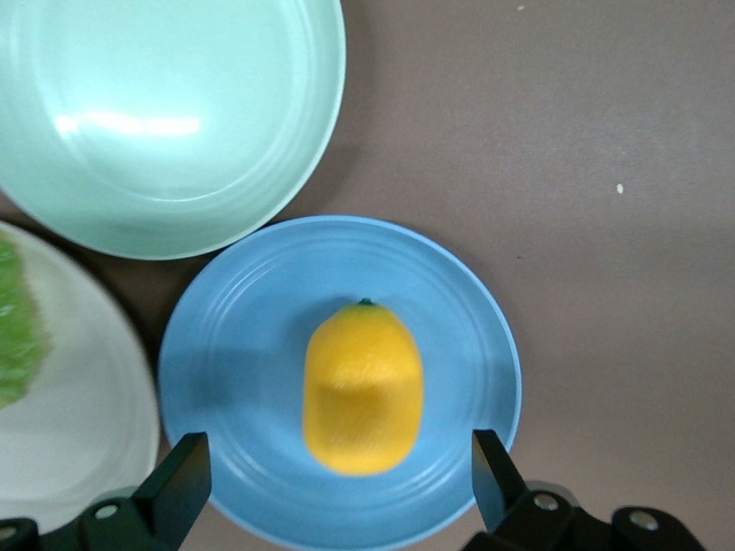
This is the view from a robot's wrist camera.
- Determine the axial distance between the fingertips and the lemon.
[A] 0.8 inches
[B] 0.4 inches
[C] 3.6 inches
[D] 1.7 inches
- D
- Measure how far the lemon sits above or below the gripper's centerline in the wrist view.
- Up 0.1 inches
- Where does the lemon sit laterally compared with the fingertips?
- Right 0.3 inches
